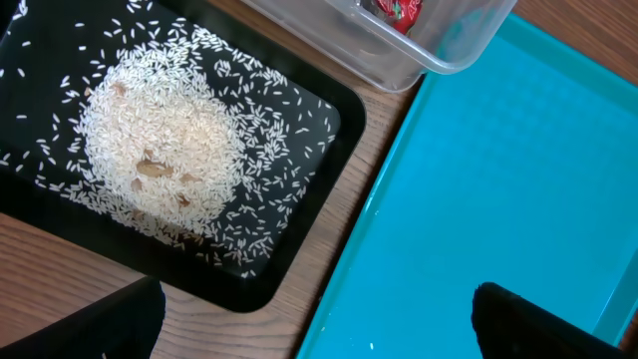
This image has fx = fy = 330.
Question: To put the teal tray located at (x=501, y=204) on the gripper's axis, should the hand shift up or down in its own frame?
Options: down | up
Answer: down

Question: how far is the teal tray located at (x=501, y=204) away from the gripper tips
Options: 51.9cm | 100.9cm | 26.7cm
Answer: 26.7cm

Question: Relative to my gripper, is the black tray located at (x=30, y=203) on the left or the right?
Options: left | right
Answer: left

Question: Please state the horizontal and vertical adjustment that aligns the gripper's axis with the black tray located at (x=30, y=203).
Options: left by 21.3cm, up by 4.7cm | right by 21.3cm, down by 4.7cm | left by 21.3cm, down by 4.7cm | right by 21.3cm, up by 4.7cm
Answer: left by 21.3cm, down by 4.7cm

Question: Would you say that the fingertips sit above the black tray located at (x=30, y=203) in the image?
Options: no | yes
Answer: no

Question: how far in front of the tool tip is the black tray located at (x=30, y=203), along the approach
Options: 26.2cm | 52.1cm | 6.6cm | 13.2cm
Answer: 13.2cm

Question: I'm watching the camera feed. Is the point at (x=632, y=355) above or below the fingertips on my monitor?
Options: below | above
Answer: below

